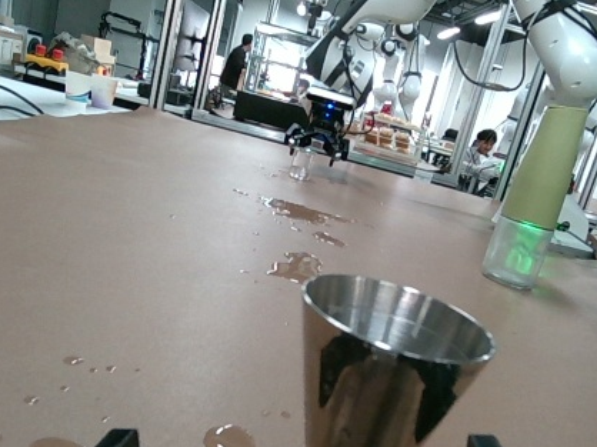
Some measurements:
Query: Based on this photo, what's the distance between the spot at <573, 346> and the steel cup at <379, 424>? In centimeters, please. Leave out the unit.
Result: 47.5
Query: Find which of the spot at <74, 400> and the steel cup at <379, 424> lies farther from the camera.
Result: spot at <74, 400>
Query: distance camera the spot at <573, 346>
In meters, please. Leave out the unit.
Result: 0.513
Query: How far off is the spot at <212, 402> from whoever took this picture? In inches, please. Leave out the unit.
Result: 11.3
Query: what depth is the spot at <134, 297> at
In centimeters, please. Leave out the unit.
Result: 39.2
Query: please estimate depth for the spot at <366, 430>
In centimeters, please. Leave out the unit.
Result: 11.8
